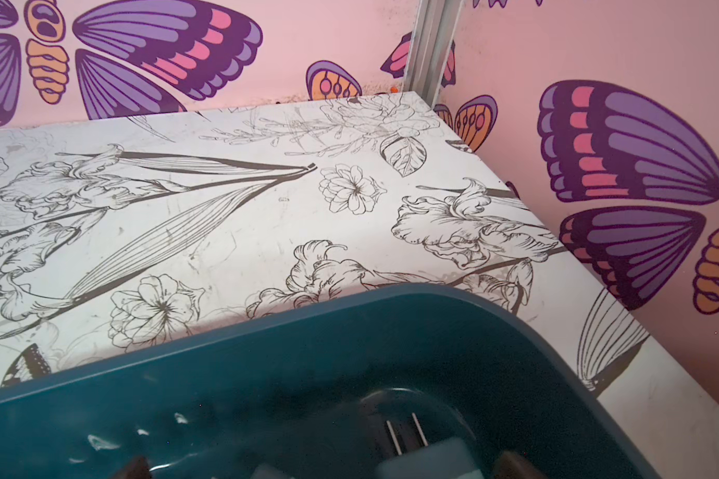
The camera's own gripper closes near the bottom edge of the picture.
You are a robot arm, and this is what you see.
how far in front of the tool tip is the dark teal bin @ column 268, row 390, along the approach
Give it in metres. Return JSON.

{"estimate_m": 0.059}

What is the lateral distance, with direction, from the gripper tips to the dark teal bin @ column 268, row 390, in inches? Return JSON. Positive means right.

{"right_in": -1.1}

